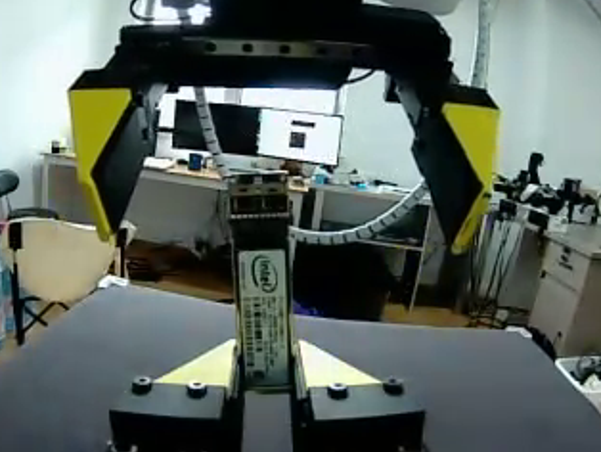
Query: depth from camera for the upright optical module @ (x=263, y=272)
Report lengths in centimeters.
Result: Close to 10.0 centimeters.
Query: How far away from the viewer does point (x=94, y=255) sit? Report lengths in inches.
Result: It's roughly 49.3 inches from the lens.
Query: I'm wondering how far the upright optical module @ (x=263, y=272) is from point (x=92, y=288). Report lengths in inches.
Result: I'd say 56.3 inches.
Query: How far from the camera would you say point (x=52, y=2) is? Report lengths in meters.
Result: Looks like 2.025 meters.
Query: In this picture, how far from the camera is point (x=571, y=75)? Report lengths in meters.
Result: Around 2.455 meters.
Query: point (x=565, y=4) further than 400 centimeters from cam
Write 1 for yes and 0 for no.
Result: 0
